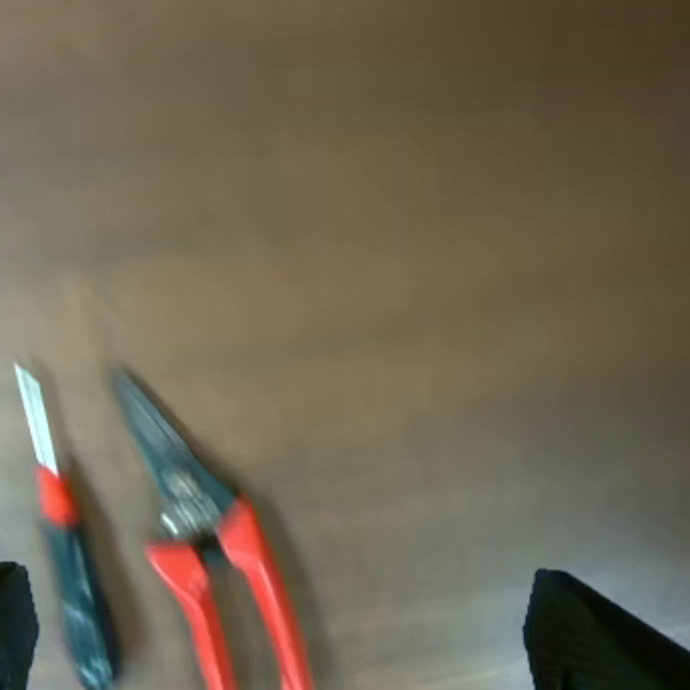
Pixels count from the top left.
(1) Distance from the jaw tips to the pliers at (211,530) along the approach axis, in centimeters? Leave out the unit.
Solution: 15.6
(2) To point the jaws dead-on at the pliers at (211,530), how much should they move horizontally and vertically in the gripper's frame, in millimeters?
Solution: left by 30 / down by 116
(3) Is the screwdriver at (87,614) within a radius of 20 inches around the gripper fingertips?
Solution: yes
